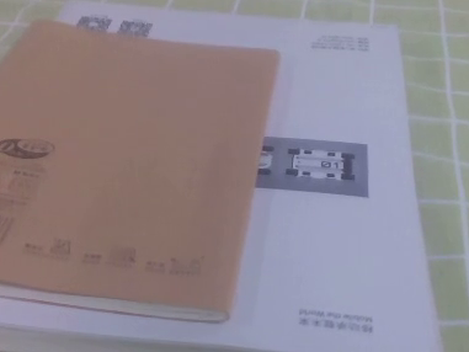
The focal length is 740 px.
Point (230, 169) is 2.8 centimetres above the tabletop.
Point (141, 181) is 2.9 centimetres above the tabletop.
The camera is 21.5 centimetres above the tabletop.
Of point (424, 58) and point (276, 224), point (424, 58) is lower.
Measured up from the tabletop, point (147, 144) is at 3.0 centimetres.
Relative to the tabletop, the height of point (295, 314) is 2.0 centimetres.
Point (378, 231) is 1.9 centimetres above the tabletop.
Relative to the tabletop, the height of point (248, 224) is 2.1 centimetres.
